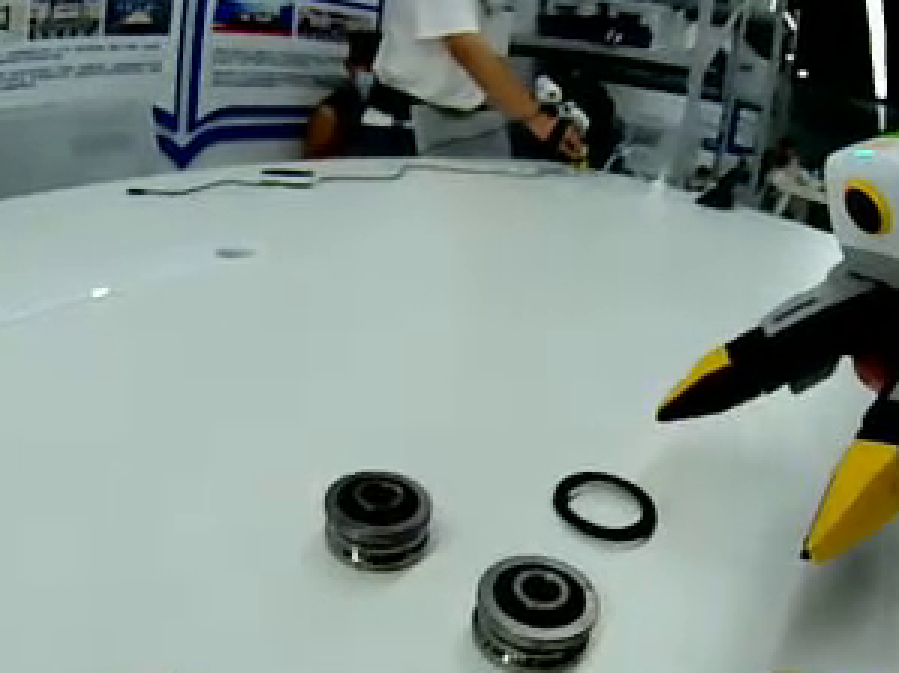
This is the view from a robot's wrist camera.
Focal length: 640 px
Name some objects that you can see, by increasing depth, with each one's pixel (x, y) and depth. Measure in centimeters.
metal bearing: [533, 614], 19.3 cm
metal bearing: [374, 521], 22.9 cm

